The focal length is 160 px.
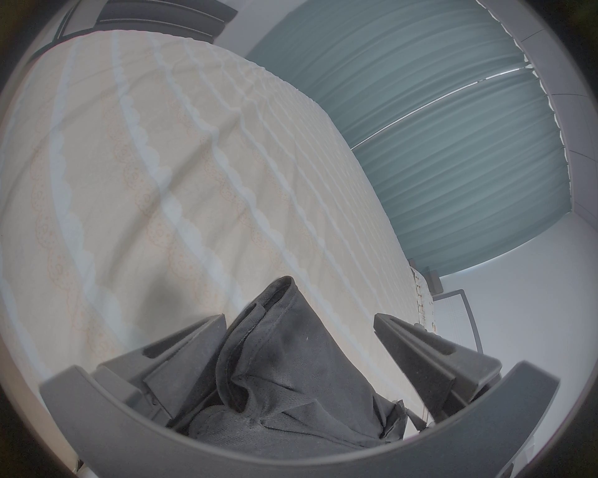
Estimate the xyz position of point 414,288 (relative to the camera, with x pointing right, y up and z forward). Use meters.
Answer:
(0.908, -0.386, 1.064)

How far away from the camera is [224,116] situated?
0.175 meters

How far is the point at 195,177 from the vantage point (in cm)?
12.5

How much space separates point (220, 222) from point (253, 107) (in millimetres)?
253

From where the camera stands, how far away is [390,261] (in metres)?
0.622

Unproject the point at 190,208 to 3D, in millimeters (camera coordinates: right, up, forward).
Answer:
(-88, 25, 116)

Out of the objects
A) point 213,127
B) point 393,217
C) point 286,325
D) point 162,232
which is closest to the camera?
point 162,232

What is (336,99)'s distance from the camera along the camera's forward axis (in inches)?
45.26

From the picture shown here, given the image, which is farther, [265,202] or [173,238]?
[265,202]

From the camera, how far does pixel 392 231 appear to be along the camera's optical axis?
107.4cm

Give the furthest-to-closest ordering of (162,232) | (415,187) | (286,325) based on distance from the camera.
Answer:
1. (415,187)
2. (286,325)
3. (162,232)

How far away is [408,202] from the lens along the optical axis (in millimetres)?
1330

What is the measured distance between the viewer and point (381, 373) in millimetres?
258

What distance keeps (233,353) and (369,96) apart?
68.00 inches

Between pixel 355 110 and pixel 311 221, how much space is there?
1.496 metres

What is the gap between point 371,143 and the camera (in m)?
1.232

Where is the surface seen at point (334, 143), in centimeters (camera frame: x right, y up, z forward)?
(16.5, 43.8, 66.6)

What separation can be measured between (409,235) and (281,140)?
66.10 inches

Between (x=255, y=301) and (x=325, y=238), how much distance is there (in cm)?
16.7

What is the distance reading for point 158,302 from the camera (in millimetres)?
79

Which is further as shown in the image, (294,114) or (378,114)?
(378,114)

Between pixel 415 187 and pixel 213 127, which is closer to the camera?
pixel 213 127

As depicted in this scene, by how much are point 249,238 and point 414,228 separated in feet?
5.741
